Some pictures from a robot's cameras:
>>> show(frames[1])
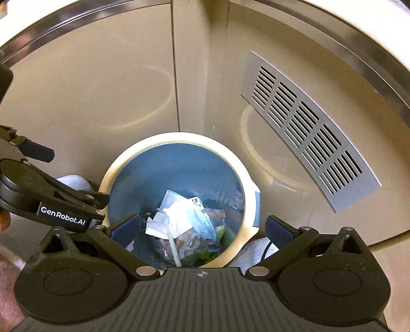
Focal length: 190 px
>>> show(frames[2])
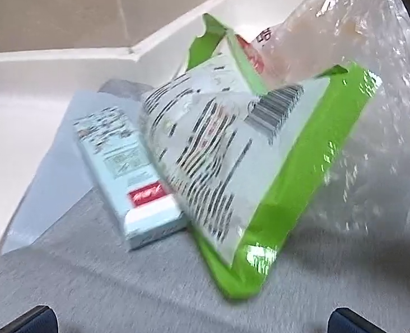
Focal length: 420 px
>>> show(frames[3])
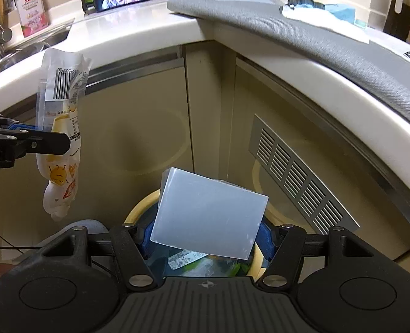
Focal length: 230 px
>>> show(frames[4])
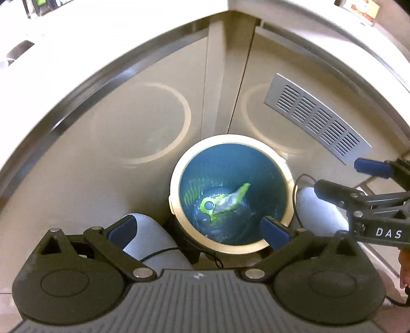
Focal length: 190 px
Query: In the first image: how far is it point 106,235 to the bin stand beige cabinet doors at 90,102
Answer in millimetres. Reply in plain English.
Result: Straight-line distance, point 106,235 to the bin stand beige cabinet doors at 90,102: 287 millimetres.
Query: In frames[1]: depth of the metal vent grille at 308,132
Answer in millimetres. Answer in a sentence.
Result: The metal vent grille at 308,132 sits 205 millimetres from the camera.
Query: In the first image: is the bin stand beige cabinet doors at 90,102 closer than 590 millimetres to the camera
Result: yes
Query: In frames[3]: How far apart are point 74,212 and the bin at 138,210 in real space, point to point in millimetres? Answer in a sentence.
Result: Measured point to point, point 74,212 and the bin at 138,210 are 158 millimetres apart.
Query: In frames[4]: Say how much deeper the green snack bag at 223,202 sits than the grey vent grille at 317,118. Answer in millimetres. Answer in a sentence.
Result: The difference in camera distance, the green snack bag at 223,202 minus the grey vent grille at 317,118, is 295 millimetres.
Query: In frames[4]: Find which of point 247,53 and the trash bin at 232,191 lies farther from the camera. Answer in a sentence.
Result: Seen from the camera, of point 247,53 and the trash bin at 232,191 the further one is the trash bin at 232,191.
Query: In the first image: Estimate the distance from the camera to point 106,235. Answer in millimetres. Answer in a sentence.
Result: Looking through the camera, point 106,235 is about 79 millimetres away.
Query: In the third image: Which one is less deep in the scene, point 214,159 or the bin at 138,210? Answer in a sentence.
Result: Of point 214,159 and the bin at 138,210, the shallower in depth is the bin at 138,210.
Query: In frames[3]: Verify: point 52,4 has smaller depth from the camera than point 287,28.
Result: no
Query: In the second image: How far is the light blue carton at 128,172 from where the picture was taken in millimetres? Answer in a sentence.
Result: The light blue carton at 128,172 lies at roughly 263 millimetres from the camera.
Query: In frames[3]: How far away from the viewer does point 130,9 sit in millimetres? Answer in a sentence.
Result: Relative to the camera, point 130,9 sits at a depth of 446 millimetres.
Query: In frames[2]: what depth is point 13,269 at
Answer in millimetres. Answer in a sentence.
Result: Point 13,269 appears at a camera distance of 232 millimetres.
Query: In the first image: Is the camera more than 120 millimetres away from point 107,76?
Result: yes
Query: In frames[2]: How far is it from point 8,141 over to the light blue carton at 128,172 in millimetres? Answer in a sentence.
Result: Point 8,141 and the light blue carton at 128,172 sit about 232 millimetres from each other.
